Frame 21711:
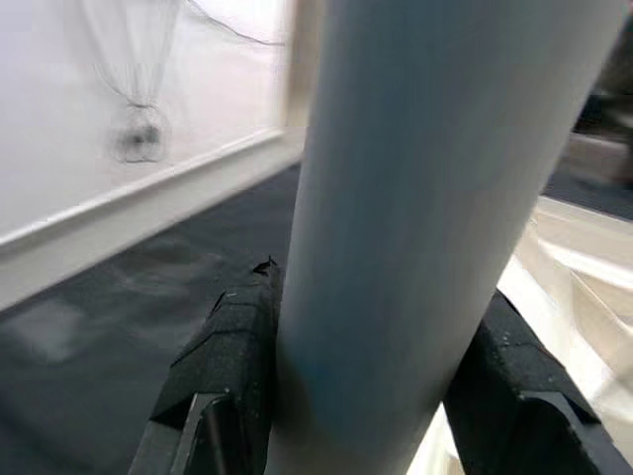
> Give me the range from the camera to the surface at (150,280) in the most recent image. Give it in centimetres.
Depth: 32.3cm.
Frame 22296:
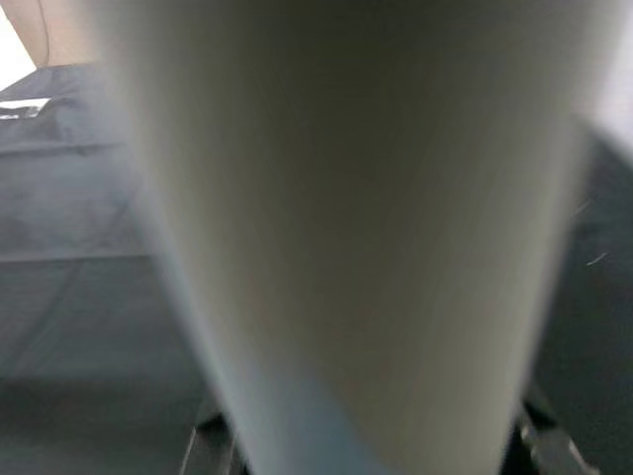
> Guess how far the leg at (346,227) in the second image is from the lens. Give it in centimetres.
The depth is 4.4cm.
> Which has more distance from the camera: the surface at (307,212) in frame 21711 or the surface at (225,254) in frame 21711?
The surface at (225,254) in frame 21711 is further away.
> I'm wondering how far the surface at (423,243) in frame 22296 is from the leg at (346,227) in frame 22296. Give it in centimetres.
About 0.9cm.
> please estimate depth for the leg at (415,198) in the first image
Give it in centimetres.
The depth is 5.4cm.
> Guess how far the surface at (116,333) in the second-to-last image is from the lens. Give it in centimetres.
Depth: 27.6cm.
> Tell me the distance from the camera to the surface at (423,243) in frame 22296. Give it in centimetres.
4.6cm, roughly.
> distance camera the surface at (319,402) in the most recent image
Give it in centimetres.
I'd say 5.9cm.
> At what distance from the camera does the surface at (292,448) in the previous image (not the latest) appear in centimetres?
Close to 7.4cm.
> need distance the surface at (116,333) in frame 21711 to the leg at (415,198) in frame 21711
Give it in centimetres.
They're about 27.9cm apart.
